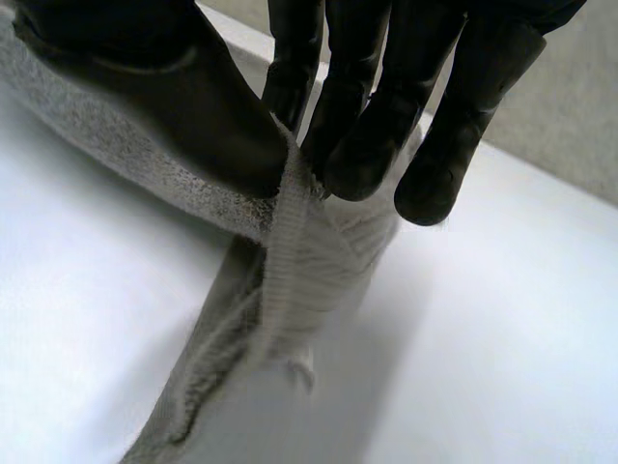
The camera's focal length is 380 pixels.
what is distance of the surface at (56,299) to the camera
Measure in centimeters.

Roughly 24.0 cm.

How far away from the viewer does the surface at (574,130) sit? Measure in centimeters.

53.8 cm, roughly.

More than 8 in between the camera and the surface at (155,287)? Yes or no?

Yes

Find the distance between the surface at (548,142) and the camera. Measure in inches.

The camera is 22.0 in from the surface at (548,142).

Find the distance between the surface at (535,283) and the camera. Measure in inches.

14.2 in, roughly.

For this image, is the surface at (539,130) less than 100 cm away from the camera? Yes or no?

Yes

